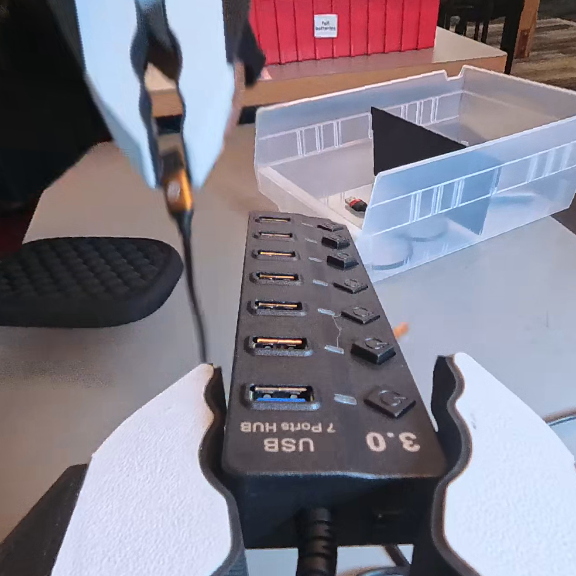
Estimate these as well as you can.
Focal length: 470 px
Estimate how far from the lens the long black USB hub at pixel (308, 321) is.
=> It's roughly 13.6 centimetres from the lens.
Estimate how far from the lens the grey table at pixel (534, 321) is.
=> It's roughly 36.9 centimetres from the lens.
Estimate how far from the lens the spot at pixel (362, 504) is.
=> It's roughly 8.6 centimetres from the lens.
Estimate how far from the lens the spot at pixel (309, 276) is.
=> It's roughly 16.7 centimetres from the lens.
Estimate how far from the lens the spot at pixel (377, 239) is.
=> It's roughly 40.8 centimetres from the lens.
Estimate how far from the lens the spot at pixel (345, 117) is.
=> It's roughly 57.3 centimetres from the lens.
